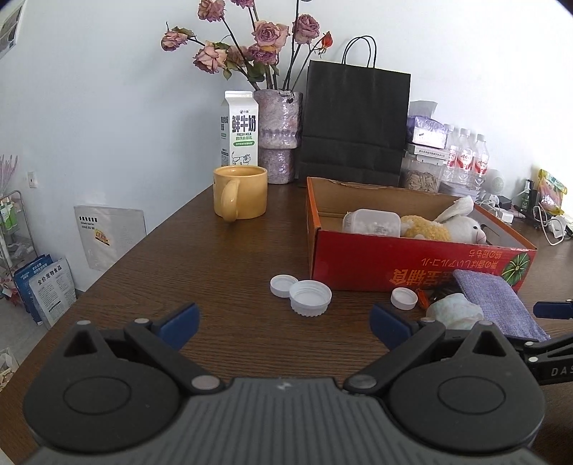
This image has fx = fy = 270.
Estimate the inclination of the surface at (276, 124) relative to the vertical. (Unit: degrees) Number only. 0
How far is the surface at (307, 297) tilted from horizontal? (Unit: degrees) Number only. 1
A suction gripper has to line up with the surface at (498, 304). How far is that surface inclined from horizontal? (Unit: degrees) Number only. 6
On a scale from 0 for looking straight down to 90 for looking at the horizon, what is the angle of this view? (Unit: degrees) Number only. 65
